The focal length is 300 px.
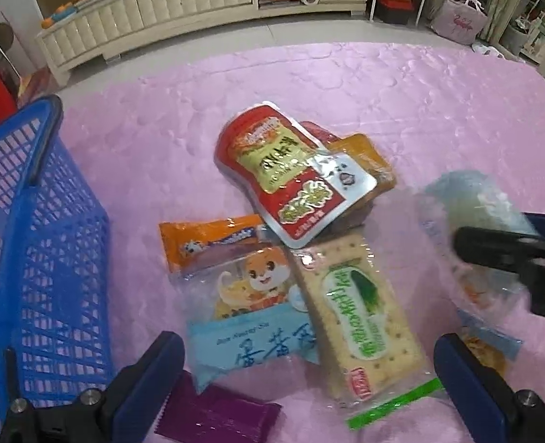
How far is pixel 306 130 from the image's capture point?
0.910 ft

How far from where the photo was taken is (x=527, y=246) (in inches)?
3.87

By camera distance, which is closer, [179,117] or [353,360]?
[353,360]

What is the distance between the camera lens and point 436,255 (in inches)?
9.08

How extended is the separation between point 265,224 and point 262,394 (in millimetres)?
128

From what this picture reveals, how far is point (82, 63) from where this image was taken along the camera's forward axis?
1.279 metres

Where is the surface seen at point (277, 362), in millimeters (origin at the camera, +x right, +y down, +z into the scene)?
(2, 102, 199)

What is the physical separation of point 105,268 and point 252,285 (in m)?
0.142

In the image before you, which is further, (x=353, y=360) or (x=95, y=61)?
(x=95, y=61)

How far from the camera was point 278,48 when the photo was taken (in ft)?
1.289

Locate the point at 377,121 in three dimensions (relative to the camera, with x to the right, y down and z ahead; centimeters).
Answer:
(11.5, -11.6, 30.9)

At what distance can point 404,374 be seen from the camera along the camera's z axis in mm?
158

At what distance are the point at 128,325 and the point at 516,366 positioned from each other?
341 millimetres

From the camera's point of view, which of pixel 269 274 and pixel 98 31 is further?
pixel 98 31

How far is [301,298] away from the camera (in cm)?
19.2

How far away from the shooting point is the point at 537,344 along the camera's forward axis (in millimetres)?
177

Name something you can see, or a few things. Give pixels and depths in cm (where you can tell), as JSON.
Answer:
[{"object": "pale blue sachet", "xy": [253, 343], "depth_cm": 17.7}, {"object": "purple wrapper", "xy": [219, 421], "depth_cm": 17.5}, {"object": "orange bar", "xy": [208, 246], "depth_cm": 22.3}, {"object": "pink quilted cloth", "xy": [447, 115], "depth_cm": 31.6}, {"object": "cracker packet", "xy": [360, 314], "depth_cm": 18.3}, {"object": "blue basket", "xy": [9, 260]}]

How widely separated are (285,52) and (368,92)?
0.461 feet
